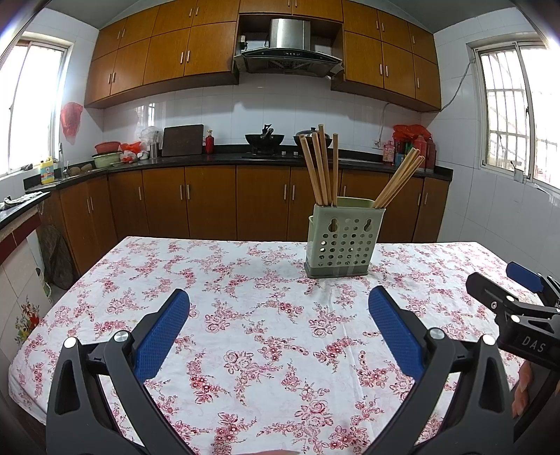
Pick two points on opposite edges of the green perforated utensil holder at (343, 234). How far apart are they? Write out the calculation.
Physical span ≈ 15.6 cm
Edges: (340, 276), (348, 197)
Apparent span = √((348 - 340)² + (276 - 197)²) = 79 px
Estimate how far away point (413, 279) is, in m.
0.396
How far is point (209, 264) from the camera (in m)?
0.426
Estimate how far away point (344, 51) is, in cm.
132.3
